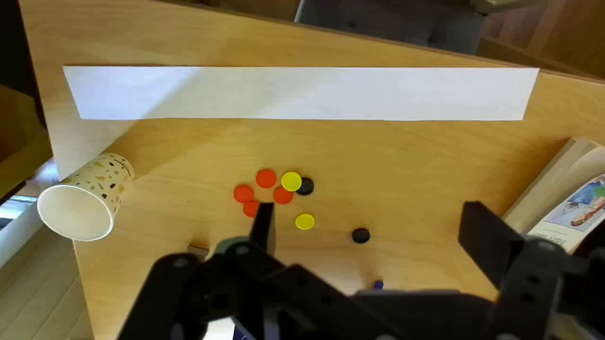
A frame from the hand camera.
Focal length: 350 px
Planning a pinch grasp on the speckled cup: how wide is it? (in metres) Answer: 0.086
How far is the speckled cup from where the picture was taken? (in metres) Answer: 0.475
